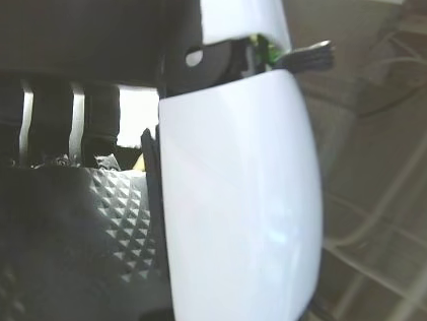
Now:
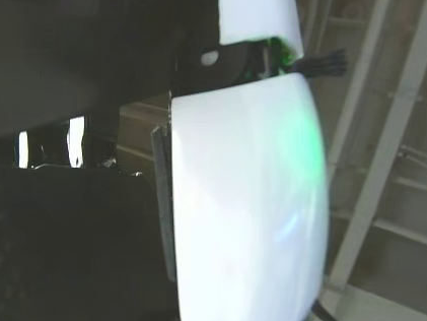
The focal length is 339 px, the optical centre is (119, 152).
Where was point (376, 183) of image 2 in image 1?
out of view
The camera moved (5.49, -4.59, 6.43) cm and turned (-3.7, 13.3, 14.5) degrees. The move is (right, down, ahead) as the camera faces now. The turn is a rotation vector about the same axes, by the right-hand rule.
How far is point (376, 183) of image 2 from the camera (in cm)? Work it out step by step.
Match in image 1: out of view, so can't triangulate
Depth ≈ 192.6 cm
